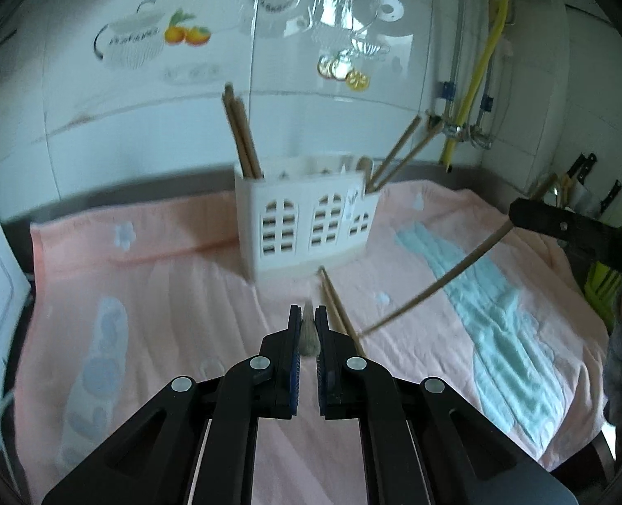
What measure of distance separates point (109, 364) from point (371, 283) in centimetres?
35.0

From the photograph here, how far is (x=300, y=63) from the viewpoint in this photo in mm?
296

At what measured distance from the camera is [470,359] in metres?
0.248

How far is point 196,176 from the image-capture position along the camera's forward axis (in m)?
0.323

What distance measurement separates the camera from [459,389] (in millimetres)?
215

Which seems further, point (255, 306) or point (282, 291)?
point (282, 291)

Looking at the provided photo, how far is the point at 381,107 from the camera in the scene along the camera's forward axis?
389 mm

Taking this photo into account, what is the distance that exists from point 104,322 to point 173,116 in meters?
0.288

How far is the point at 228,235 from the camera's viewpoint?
369mm

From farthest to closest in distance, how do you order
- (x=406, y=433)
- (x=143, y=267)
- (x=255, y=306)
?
(x=143, y=267) → (x=255, y=306) → (x=406, y=433)

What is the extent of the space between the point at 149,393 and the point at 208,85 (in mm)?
375

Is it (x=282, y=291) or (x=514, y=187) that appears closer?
(x=282, y=291)

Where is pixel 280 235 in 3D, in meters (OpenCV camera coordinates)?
(-0.035, -0.019, 0.290)

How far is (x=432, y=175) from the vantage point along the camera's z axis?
1.660 feet

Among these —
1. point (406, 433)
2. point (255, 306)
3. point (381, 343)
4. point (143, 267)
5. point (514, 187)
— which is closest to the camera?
point (406, 433)

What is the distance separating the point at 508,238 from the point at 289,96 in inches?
21.11

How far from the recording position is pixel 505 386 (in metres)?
0.210

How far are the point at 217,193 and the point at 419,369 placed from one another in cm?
34.3

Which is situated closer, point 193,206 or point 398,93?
point 193,206

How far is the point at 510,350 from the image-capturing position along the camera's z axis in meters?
0.247

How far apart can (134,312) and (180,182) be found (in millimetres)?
189

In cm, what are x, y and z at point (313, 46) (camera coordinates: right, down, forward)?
(0.4, -30.4, 28.3)

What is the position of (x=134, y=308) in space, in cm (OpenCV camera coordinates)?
(-22.2, 7.1, 25.8)
